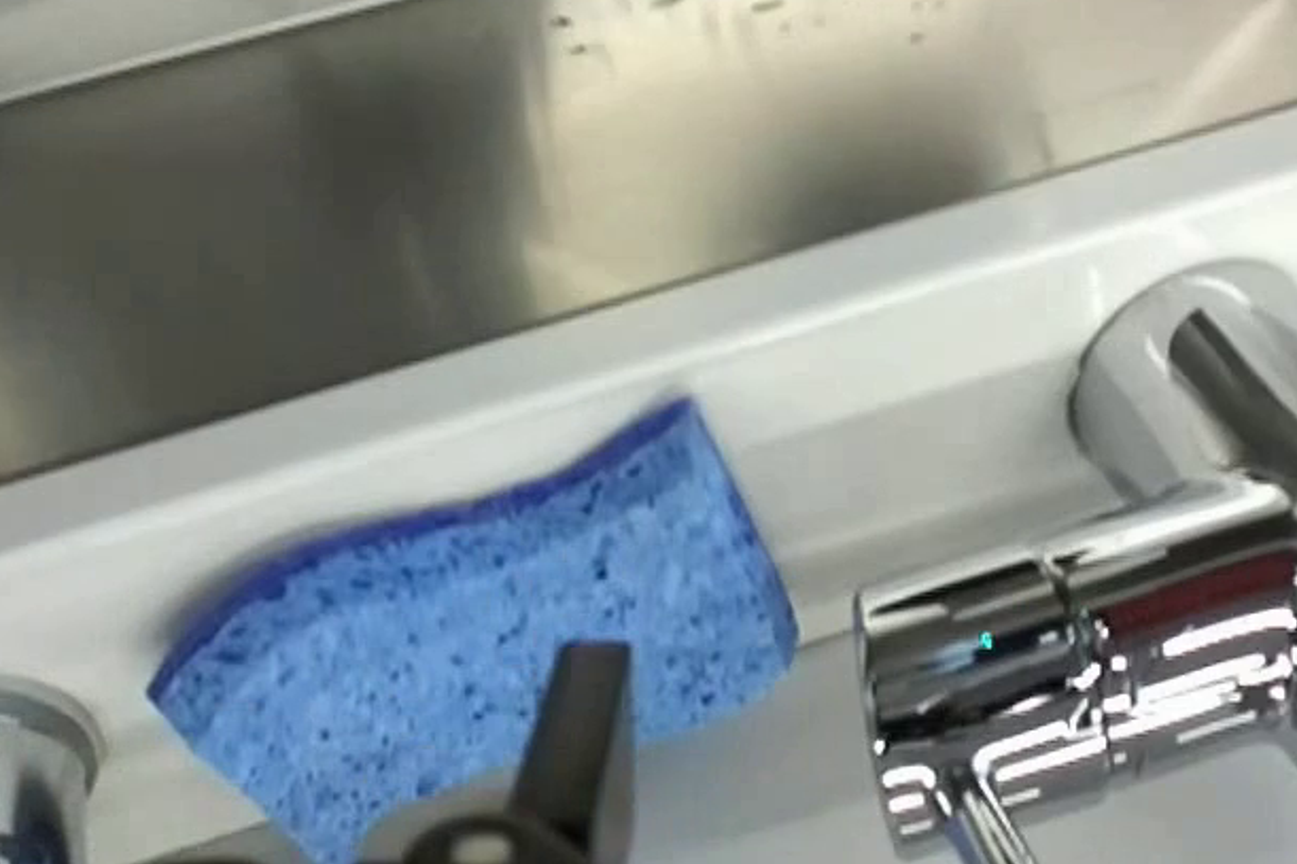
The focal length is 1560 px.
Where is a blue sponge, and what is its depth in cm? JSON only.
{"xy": [349, 684], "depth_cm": 28.3}
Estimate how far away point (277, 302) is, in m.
0.365
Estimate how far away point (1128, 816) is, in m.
0.307
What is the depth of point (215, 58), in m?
0.390
